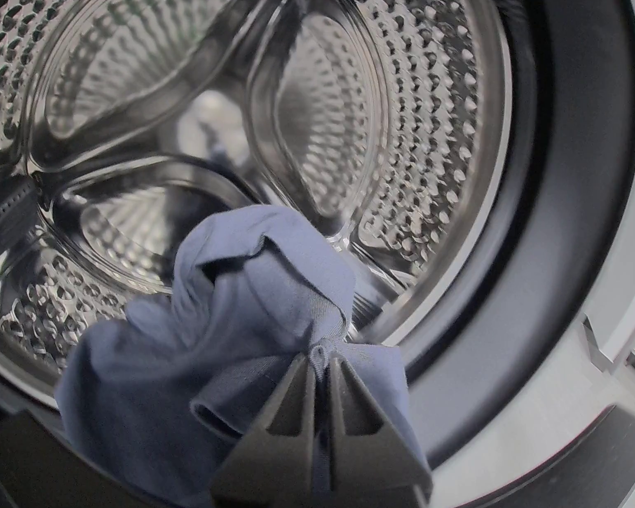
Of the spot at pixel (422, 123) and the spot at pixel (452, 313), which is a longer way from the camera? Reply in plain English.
The spot at pixel (422, 123) is the farther one.

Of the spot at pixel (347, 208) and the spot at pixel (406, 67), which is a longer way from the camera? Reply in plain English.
The spot at pixel (347, 208) is the farther one.

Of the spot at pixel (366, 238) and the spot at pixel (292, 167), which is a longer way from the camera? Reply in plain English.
The spot at pixel (366, 238) is the farther one.

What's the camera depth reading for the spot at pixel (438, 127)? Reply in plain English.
Depth: 21.3 cm.

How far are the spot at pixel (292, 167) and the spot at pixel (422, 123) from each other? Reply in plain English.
Looks like 18.2 cm.

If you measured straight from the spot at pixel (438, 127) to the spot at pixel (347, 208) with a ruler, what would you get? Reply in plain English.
Somewhere around 19.0 cm.

